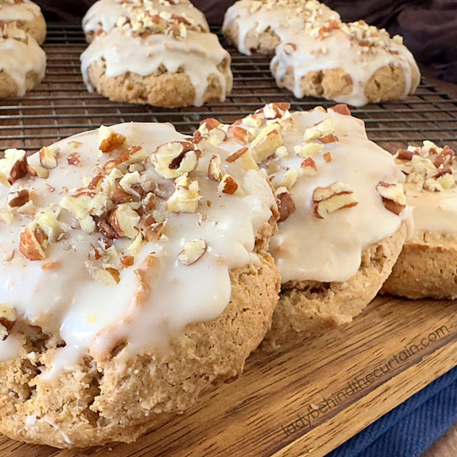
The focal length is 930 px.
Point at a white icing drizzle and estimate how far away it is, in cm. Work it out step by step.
Pixel: (345, 167)
Edge pixels: (303, 112), (347, 279)
Size in pixels = √((347 - 303)² + (279 - 112)²) = 173 px
Physical size ≈ 4.8 cm
Depth = focal length × physical size / size in pixels = 930 × 4.8 / 173 = 25.8 cm
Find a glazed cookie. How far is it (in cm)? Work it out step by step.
Pixel: (322, 212)
Edge pixels: (286, 103), (349, 320)
Size in pixels = √((349 - 286)² + (320 - 103)²) = 226 px
Physical size ≈ 6.2 cm
Depth = focal length × physical size / size in pixels = 930 × 6.2 / 226 = 25.5 cm
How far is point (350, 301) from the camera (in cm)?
25.4
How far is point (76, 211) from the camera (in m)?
0.226
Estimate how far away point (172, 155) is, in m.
0.236
